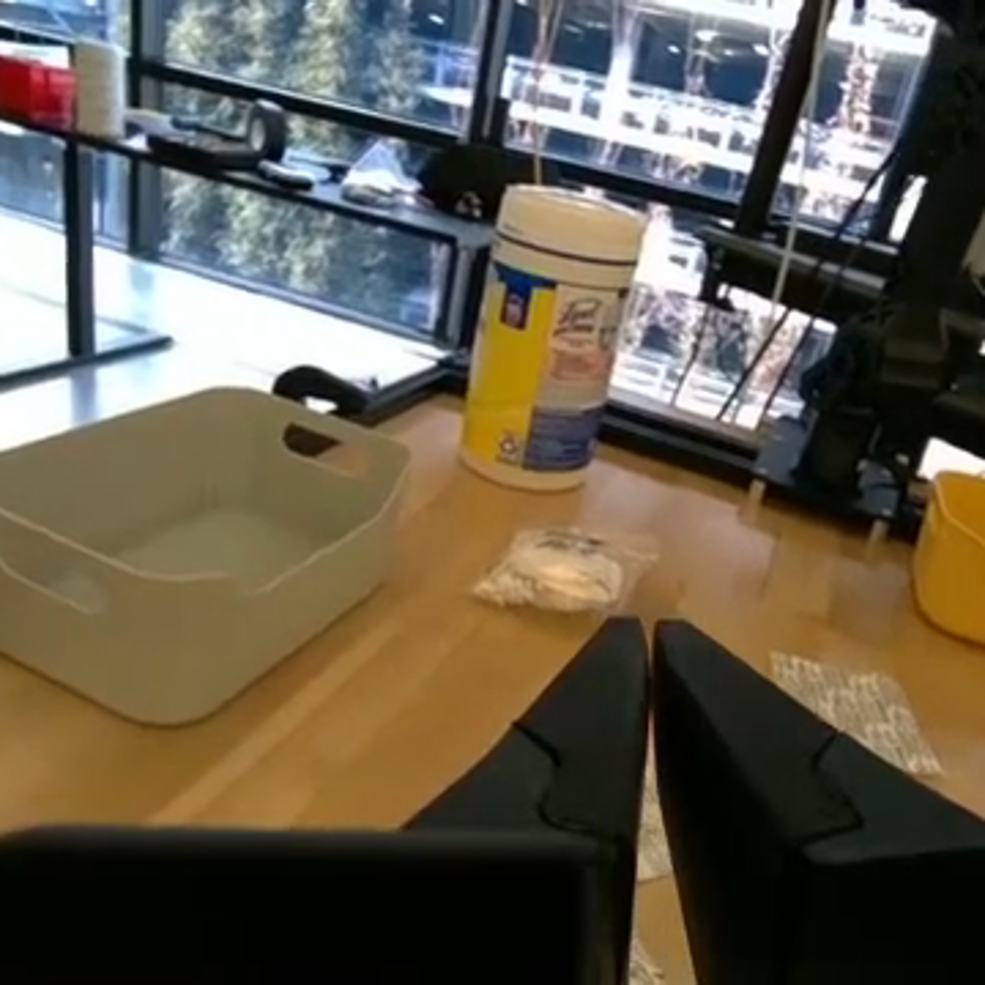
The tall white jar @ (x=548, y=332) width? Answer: 0.102 m
